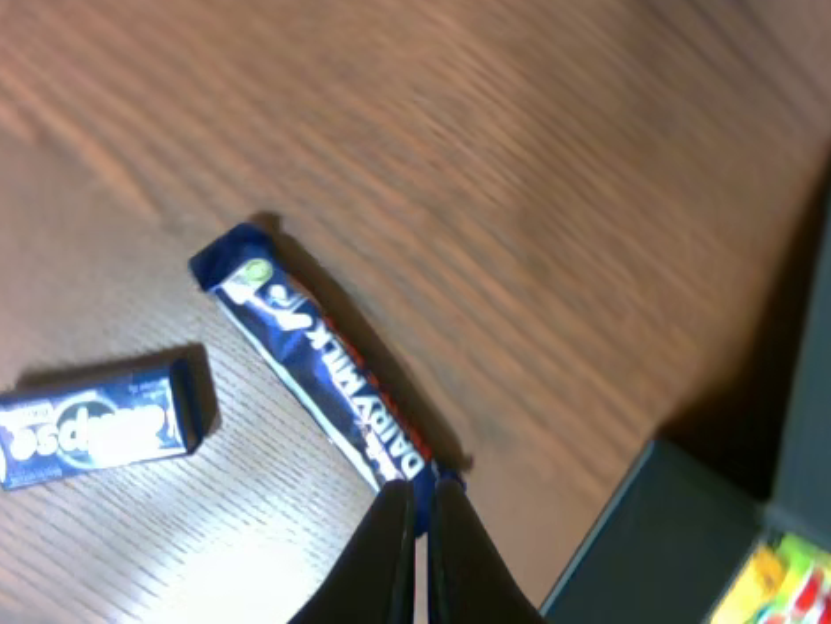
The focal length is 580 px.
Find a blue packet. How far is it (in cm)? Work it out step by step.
Pixel: (262, 297)
Edges: (301, 400), (356, 353)
Apparent size = √((356 − 301)² + (400 − 353)²) = 72 px
Real size ≈ 3.0 cm
Depth = focal length × real size / apparent size = 580 × 3.0 / 72 = 24.2 cm
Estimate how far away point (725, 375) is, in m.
0.262
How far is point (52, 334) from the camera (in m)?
0.247
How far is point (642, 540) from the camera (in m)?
0.235
